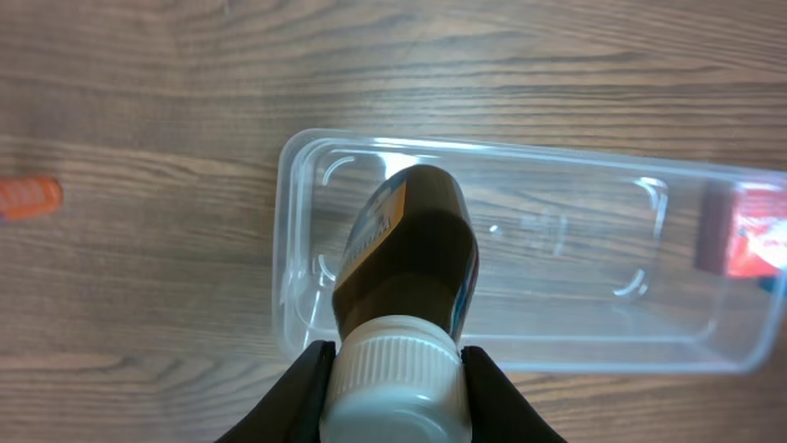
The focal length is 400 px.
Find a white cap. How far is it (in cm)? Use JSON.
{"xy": [397, 398], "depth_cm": 7.0}
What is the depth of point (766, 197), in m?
0.32
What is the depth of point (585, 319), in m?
0.35
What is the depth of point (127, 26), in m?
0.27
